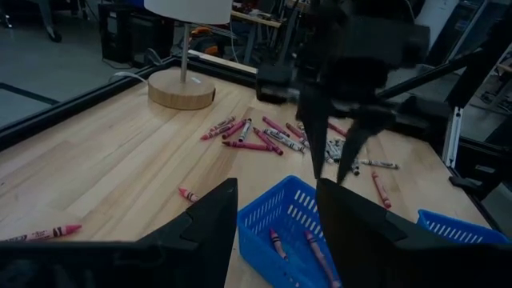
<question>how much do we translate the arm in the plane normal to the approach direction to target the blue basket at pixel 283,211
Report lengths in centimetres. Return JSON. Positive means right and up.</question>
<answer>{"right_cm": 2.3, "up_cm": -14.0}</answer>
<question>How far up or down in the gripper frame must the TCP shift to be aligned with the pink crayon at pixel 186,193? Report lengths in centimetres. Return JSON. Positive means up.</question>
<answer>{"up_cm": -11.7}</answer>
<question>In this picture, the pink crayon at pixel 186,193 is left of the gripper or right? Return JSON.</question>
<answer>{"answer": "left"}</answer>
